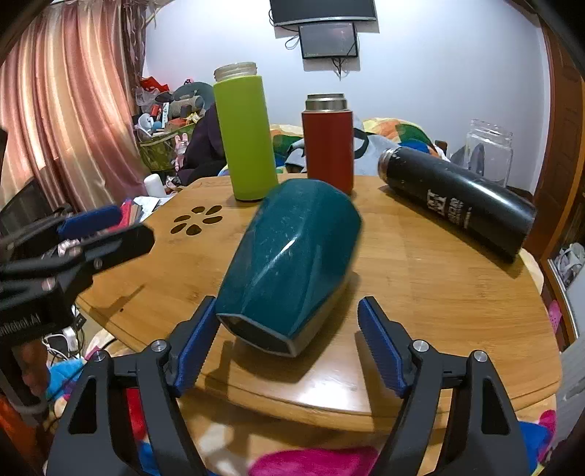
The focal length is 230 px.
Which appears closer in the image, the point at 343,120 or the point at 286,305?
the point at 286,305

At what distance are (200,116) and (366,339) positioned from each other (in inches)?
75.87

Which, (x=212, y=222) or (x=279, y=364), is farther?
(x=212, y=222)

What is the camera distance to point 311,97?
0.719 feet

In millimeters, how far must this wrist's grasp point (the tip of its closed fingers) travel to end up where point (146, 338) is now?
113

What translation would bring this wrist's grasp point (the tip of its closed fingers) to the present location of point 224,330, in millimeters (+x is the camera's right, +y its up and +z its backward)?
(-43, -22, -11)

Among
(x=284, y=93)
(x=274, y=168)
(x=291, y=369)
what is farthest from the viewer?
(x=284, y=93)

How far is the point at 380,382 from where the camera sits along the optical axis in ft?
0.33

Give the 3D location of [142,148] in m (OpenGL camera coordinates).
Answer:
(-1.258, 0.817, -1.543)

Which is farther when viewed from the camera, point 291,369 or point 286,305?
point 291,369

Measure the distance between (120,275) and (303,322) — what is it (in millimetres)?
220

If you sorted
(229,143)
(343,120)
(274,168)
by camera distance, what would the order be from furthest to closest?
(274,168) > (229,143) > (343,120)

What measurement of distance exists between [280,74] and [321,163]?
5.416ft

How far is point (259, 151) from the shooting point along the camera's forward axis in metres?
0.26

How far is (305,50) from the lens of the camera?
1165 mm

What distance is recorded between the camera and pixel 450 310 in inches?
4.98

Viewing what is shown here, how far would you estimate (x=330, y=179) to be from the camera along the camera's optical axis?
0.26 meters

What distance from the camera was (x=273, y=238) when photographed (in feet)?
0.34

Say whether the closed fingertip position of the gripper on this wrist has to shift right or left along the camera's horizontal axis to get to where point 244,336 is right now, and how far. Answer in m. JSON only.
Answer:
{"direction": "left", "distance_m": 0.022}

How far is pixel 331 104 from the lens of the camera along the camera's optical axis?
210 millimetres

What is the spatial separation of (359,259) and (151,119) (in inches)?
83.77

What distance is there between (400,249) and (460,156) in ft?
5.64

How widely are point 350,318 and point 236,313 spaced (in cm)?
8.0

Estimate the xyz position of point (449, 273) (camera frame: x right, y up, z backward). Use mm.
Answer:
(136, -26, -153)

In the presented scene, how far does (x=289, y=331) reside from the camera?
9.0cm

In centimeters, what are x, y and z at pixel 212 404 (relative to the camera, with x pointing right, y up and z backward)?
(-6.6, -14.4, -15.7)

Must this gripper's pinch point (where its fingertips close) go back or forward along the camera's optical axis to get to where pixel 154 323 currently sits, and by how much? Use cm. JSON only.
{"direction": "forward", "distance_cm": 1.8}
